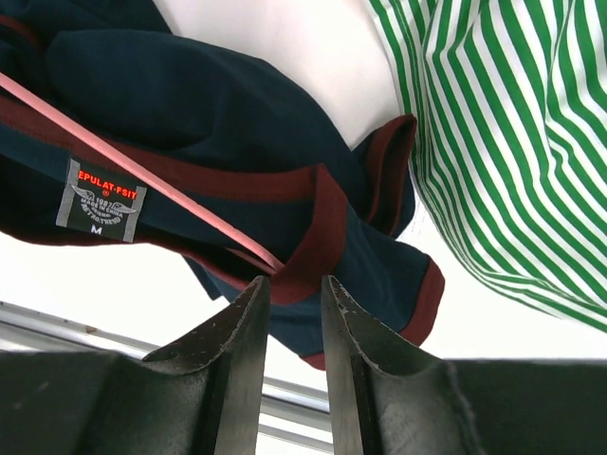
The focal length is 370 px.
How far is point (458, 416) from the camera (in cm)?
3.1
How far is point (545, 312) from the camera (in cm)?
26.7
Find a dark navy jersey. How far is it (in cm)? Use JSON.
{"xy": [207, 116], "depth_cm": 19.9}
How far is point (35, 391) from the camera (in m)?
0.031
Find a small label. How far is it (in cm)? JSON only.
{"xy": [101, 203], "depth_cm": 20.1}
